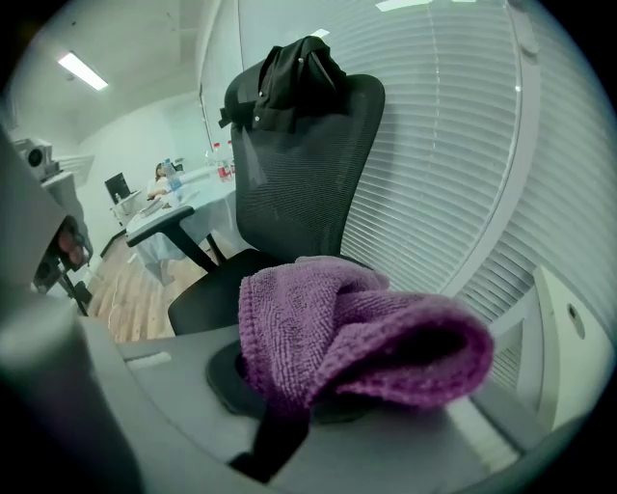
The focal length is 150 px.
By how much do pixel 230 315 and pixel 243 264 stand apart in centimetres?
22.9

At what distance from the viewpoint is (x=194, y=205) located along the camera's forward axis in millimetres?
513

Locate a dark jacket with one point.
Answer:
[295, 72]

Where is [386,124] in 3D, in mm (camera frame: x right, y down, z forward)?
(190, -277, 265)

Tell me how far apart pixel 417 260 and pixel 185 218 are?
768 mm

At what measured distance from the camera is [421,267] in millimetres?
345

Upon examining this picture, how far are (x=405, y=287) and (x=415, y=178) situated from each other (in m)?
0.334

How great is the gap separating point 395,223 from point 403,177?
12.7 centimetres

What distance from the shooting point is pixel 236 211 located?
1.798 feet

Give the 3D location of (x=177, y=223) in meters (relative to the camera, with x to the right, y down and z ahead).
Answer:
(-0.444, -0.063, 0.406)

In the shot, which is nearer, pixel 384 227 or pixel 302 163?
pixel 302 163

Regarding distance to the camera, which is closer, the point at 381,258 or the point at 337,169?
the point at 337,169

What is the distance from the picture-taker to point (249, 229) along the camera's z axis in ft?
1.794

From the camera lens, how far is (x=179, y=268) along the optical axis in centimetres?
123.1

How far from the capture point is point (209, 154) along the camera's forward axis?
0.687 metres

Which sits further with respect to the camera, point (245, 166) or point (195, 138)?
point (195, 138)

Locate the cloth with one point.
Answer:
(357, 332)

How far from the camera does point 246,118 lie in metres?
0.359

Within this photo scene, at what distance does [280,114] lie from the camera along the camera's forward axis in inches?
10.91
